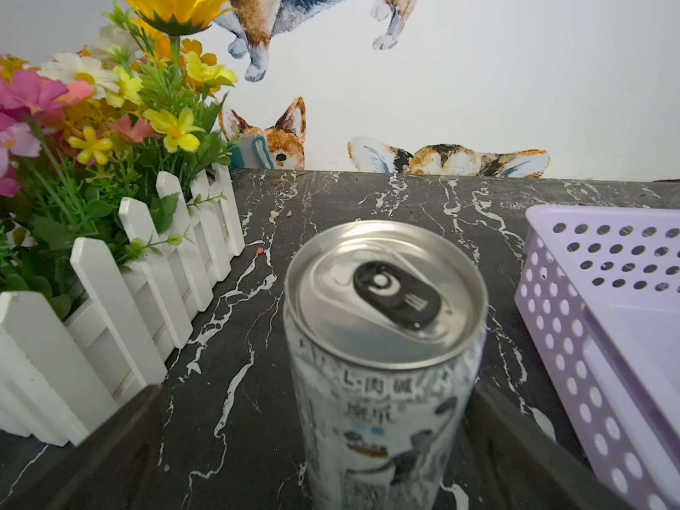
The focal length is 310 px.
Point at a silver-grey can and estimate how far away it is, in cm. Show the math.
Position in the image: (386, 411)
Opposite edges: (291, 365), (479, 365)
Apparent size = 479 − 291 = 188 px
Physical size ≈ 4.5 cm
Distance from the camera = focal length × physical size ÷ apparent size = 310 × 4.5 ÷ 188 = 7.4 cm
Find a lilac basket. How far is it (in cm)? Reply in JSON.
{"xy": [647, 291], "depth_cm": 24.2}
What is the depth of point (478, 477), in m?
0.170
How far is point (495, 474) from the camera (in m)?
0.083
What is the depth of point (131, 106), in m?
0.192
